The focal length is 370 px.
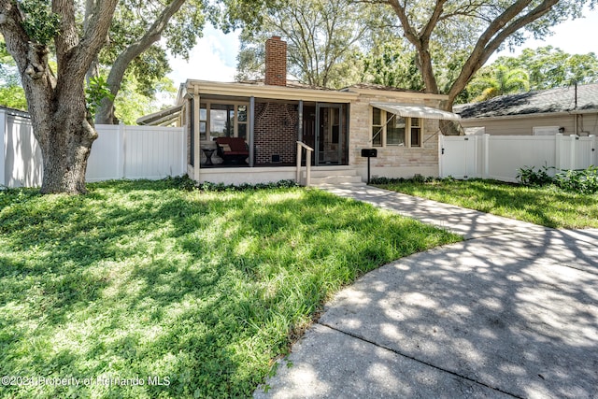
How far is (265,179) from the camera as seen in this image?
10664mm

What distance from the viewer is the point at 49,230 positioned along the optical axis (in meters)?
5.32

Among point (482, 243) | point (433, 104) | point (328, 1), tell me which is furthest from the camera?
point (328, 1)

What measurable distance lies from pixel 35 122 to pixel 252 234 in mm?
5400

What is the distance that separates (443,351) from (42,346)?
9.40 feet

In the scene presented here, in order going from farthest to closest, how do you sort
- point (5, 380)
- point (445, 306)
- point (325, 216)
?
point (325, 216) > point (445, 306) > point (5, 380)

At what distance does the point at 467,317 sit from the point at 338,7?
76.1 ft

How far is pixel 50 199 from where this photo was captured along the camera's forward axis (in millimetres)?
6863

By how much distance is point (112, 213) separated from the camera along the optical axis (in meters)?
6.29

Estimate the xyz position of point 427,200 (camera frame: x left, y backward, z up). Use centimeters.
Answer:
(-303, -871, -2)

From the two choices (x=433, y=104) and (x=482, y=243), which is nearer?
(x=482, y=243)

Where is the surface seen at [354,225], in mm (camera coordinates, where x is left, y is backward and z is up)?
(-855, -5684, -402)

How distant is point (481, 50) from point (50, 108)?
13.8 meters

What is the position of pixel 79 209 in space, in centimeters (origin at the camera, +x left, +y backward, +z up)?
(377, -636, -18)

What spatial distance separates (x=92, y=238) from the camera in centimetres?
505

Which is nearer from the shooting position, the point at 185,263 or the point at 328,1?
the point at 185,263

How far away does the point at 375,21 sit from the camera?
60.6ft

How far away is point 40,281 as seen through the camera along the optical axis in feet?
12.4

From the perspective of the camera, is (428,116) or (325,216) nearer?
(325,216)

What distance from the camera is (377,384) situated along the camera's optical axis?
2.26 meters

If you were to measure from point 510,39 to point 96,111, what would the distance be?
54.8 ft

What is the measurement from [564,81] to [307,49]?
25154 mm

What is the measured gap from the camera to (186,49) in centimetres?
1764
